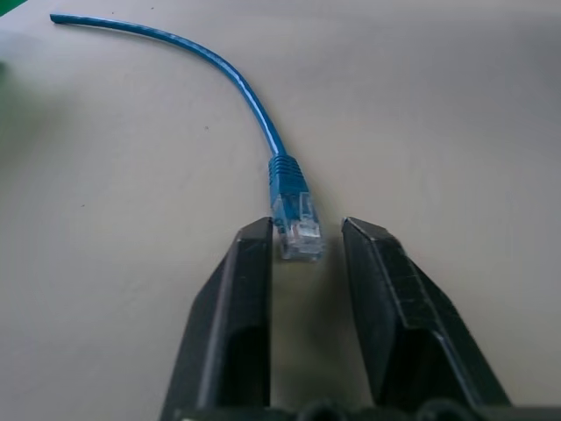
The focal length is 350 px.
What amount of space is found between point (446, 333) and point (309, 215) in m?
0.05

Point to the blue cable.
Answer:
[241, 83]

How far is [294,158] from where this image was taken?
125mm

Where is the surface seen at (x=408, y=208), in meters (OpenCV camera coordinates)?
(0.042, -0.001, 0.113)

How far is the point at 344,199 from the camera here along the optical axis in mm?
115

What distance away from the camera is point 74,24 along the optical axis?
7.52 inches

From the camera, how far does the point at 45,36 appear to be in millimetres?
185

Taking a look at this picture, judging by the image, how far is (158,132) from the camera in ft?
0.45

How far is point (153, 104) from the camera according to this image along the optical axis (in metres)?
0.15

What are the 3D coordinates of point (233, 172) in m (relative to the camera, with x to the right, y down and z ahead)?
(-0.016, -0.014, 0.122)

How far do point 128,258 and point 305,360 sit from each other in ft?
0.19

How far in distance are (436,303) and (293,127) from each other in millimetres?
89

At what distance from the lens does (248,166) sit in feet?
0.40

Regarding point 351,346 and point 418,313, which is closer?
point 418,313

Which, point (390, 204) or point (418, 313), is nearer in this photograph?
point (418, 313)

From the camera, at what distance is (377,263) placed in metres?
0.07

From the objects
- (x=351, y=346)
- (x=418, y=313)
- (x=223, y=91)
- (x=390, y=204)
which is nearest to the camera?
(x=418, y=313)

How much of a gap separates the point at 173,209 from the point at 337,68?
10.2 centimetres
